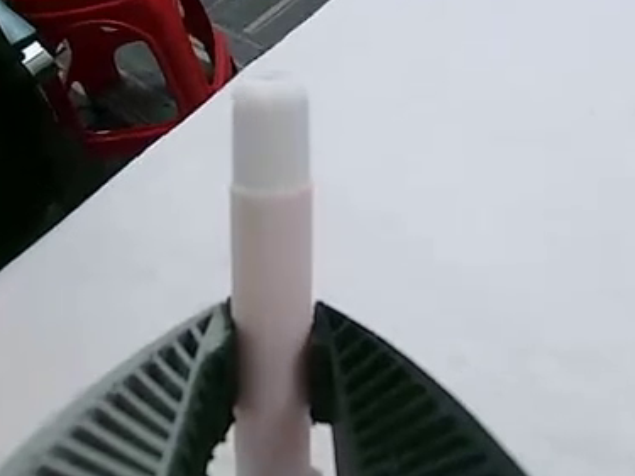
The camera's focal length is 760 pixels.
what depth is the table located at (x=569, y=165) at
Report lengths in centimeters. Roughly is fine. Leave out the unit. 50
Could you estimate how far the surface at (x=561, y=190) is from the camera? Report lengths in centimeters. Roughly is fine. Leave out the unit. 48
depth from camera for the surface at (x=493, y=188)
Report lengths in centimeters. Roughly is fine. Leave out the unit. 50
